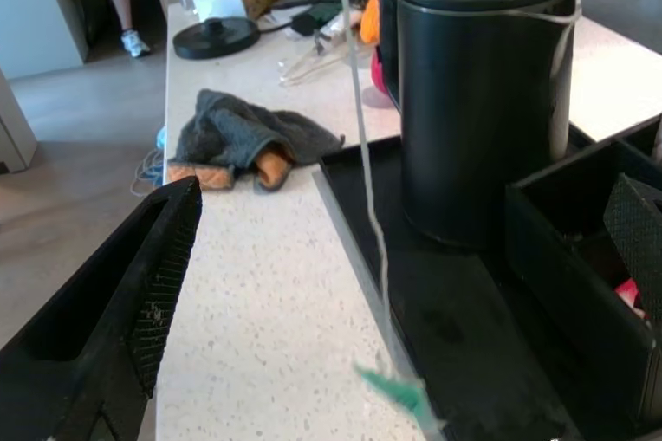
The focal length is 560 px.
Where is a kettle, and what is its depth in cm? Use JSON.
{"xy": [486, 5], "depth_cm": 32.8}
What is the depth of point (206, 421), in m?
0.343
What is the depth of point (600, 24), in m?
0.855
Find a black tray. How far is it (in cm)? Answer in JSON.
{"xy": [540, 437], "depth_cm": 30.3}
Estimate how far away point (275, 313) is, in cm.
41.2
